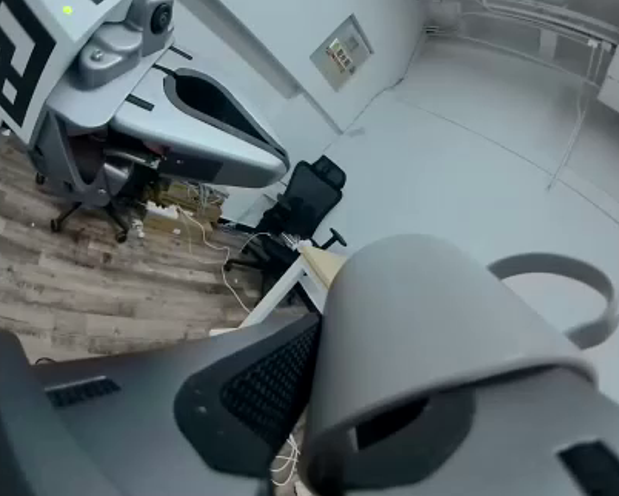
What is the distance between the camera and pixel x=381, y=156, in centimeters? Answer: Looking through the camera, pixel x=381, y=156 is about 184.7 centimeters away.
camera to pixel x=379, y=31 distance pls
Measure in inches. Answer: From where the picture was taken, pixel x=379, y=31 is about 54.5 inches away.
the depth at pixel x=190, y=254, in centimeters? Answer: Pixel x=190, y=254 lies at roughly 152.4 centimeters from the camera.
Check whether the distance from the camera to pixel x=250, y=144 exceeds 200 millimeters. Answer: no
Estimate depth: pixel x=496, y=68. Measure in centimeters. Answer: From where the picture was taken, pixel x=496, y=68 is about 121.4 centimeters away.
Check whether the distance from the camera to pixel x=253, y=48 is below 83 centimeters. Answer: no
